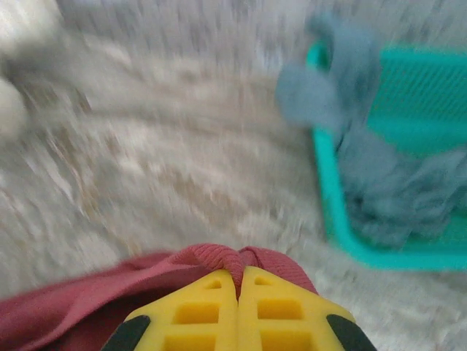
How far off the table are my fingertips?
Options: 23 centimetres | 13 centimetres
23 centimetres
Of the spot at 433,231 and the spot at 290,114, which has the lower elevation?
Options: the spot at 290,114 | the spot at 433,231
the spot at 433,231
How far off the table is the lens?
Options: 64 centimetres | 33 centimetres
33 centimetres
